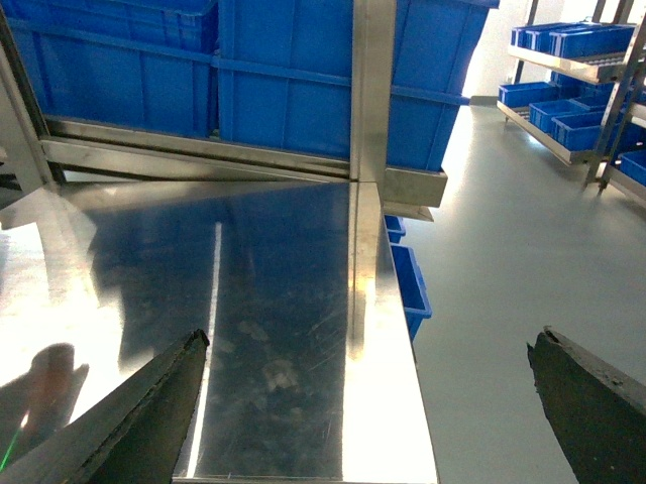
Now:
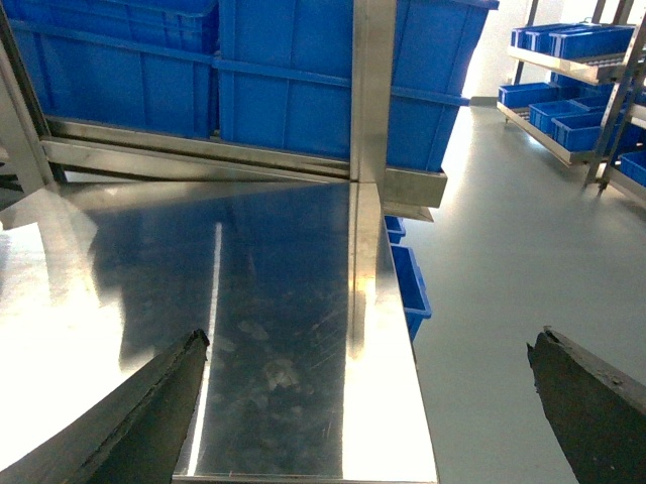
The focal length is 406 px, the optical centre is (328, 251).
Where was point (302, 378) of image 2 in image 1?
[301, 379]
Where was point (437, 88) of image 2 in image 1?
[437, 87]
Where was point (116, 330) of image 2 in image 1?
[115, 330]
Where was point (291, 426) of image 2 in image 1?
[290, 427]
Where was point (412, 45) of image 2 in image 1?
[412, 45]
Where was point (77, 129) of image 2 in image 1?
[76, 128]
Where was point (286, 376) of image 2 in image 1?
[285, 377]
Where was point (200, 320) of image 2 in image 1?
[199, 320]
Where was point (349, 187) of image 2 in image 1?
[349, 186]
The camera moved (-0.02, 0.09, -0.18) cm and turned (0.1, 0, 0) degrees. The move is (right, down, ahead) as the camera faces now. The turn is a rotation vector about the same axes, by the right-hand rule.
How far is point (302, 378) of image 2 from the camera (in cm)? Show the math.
In image 1: (301, 379)
Lens distortion: small
Without the rotation = (301, 379) rotated by (-0.1, 0, 0) degrees = (301, 380)
Shift in y = 380 − 378 = 2 px, too small to triangulate
Estimated depth ≈ 35.8 cm
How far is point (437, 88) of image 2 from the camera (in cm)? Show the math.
In image 1: (437, 87)
Lens distortion: small
Without the rotation = (437, 87) rotated by (-0.1, 0, 0) degrees = (437, 88)
Shift in x = 437 − 437 = 0 px, too small to triangulate
Estimated depth ≈ 74.8 cm
